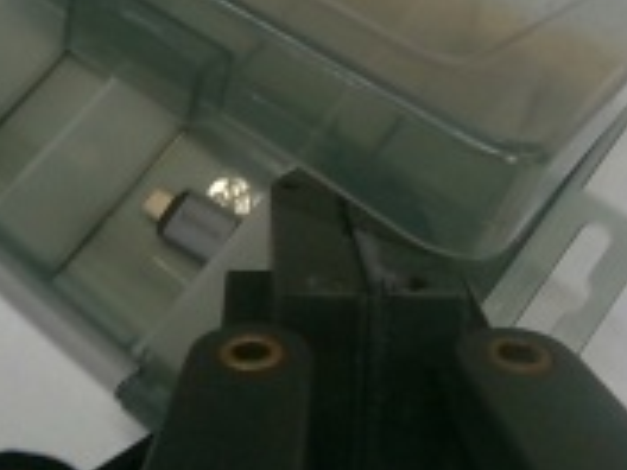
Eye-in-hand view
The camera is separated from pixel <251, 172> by 21.5 cm.
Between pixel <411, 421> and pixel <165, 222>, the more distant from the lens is pixel <165, 222>.
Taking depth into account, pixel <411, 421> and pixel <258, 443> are 2.5 cm apart.
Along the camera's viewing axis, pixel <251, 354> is 7.5 cm out.
